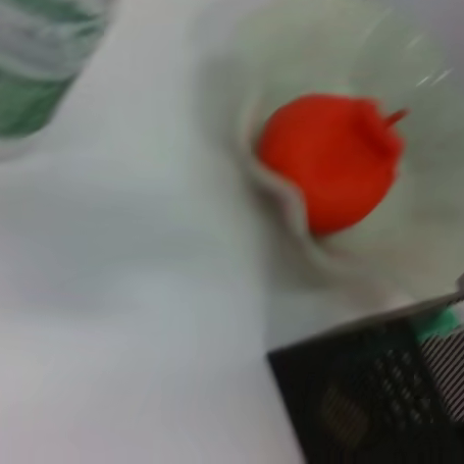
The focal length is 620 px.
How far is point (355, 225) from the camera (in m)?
0.419
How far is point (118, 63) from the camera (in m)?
0.370
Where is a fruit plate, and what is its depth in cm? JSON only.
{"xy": [323, 40], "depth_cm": 43.1}
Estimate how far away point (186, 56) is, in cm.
40.0
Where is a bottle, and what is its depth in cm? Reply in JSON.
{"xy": [19, 35], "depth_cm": 22.4}
